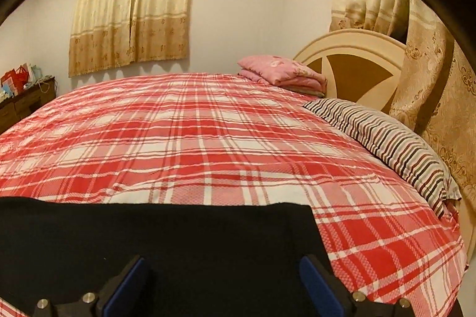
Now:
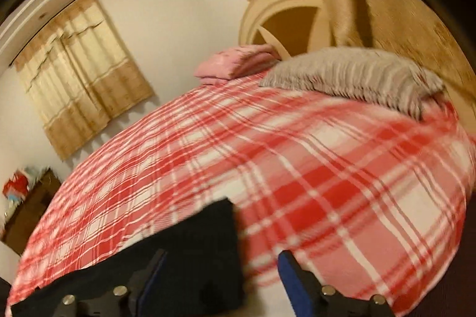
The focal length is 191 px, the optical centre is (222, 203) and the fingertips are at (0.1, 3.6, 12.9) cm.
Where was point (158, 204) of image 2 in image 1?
[177, 165]
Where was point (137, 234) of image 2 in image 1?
[142, 191]
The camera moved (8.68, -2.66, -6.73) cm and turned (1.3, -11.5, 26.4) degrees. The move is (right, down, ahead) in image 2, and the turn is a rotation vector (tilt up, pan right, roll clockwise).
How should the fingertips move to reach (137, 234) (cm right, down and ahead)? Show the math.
In image 1: (142, 191)
Lens distortion: too large to triangulate
Depth ≈ 27.2 cm
Right of the camera ≈ -13.1 cm
Down from the camera ≈ 4.8 cm
Offset = (right, down, depth) − fingertips = (-13.1, 4.8, 27.2) − (0.1, 3.6, 12.9) = (-13.2, 1.2, 14.3) cm
If I closed now, would that point be between the fingertips? no
